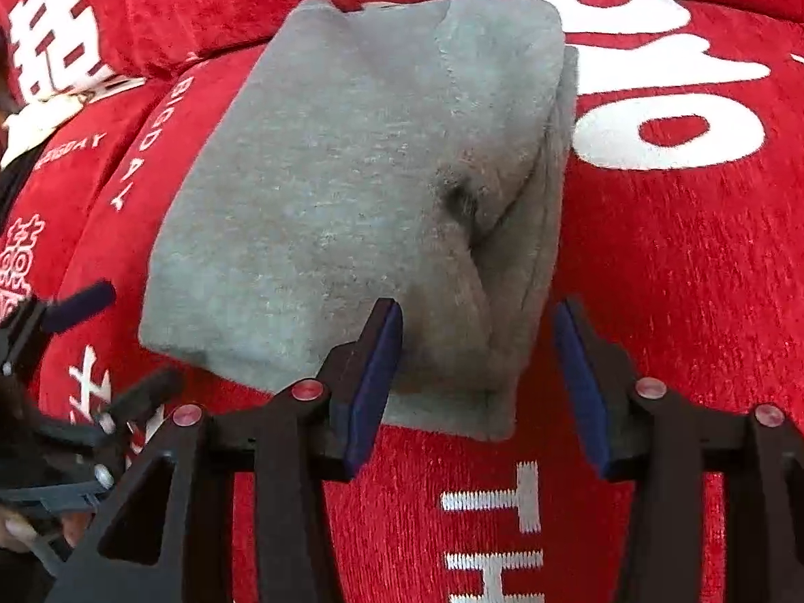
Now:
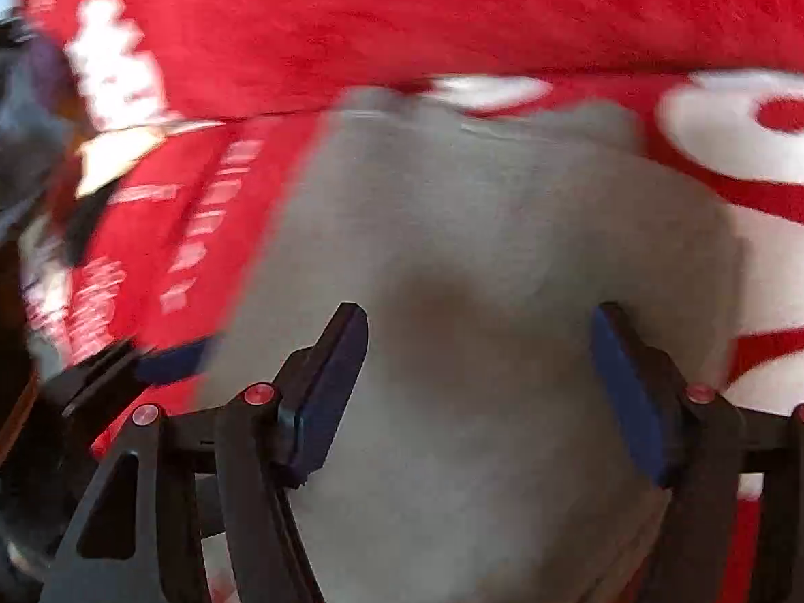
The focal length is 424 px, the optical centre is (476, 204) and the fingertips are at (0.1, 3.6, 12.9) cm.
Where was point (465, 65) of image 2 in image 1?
out of view
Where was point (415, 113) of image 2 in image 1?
[362, 7]
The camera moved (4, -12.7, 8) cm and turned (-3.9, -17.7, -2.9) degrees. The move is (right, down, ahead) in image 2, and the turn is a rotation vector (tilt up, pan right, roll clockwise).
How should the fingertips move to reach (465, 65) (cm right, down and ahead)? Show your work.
Same point in image 1: out of view, so can't triangulate
Depth ≈ 22.8 cm
Right of the camera ≈ -0.6 cm
Down from the camera ≈ -7.8 cm
From the fingertips = (right, down, depth) - fingertips = (-0.6, -7.8, 22.8) - (0.1, 3.6, 12.9) = (-0.7, -11.4, 9.9) cm
Between the fingers? no
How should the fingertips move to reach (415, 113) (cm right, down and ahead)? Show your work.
Same point in image 1: (362, 7)
Lens distortion: too large to triangulate
Depth ≈ 21.2 cm
Right of the camera ≈ -3.1 cm
Down from the camera ≈ -4.7 cm
From the fingertips = (right, down, depth) - fingertips = (-3.1, -4.7, 21.2) - (0.1, 3.6, 12.9) = (-3.2, -8.3, 8.3) cm
Between the fingers? no
